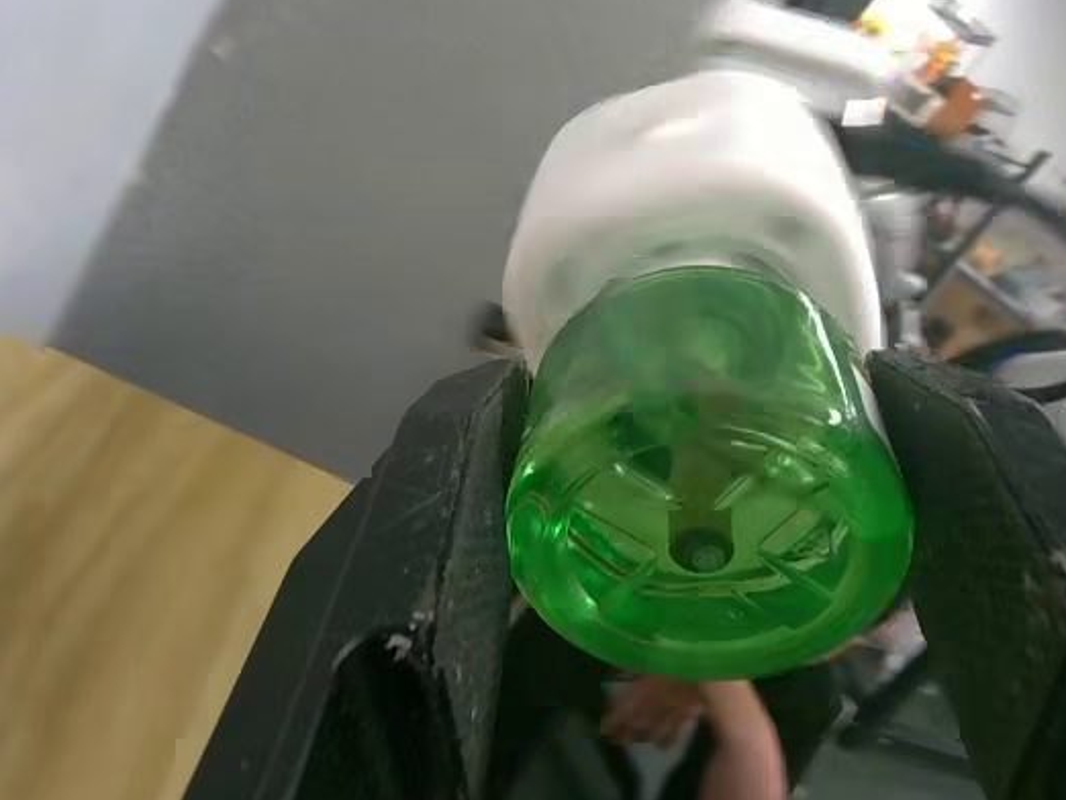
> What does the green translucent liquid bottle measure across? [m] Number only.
0.039
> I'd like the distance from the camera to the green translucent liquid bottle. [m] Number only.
0.082
